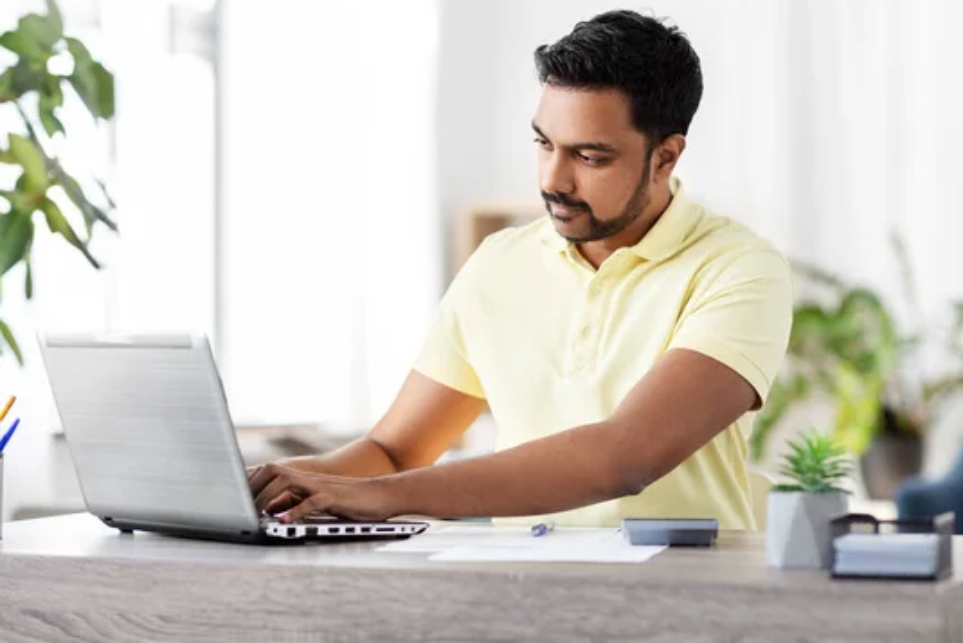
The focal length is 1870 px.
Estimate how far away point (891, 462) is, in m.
5.67
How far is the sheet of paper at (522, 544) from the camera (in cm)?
186.6
